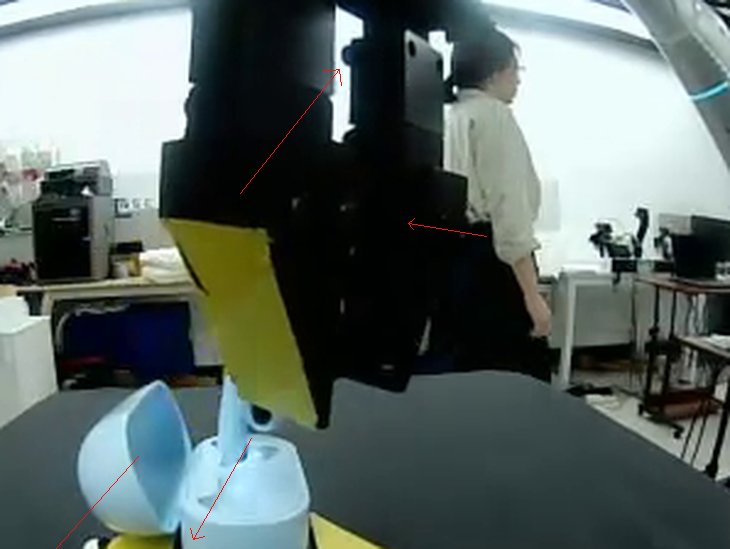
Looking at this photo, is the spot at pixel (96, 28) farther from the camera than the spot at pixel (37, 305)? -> Yes
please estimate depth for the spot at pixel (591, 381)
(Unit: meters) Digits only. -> 3.22
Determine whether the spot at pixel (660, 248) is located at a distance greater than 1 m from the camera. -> Yes
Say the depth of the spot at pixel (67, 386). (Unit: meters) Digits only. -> 2.26
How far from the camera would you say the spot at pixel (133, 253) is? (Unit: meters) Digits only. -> 2.63
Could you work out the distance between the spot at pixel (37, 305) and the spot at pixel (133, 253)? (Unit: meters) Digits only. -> 0.61
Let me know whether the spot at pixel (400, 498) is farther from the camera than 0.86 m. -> No
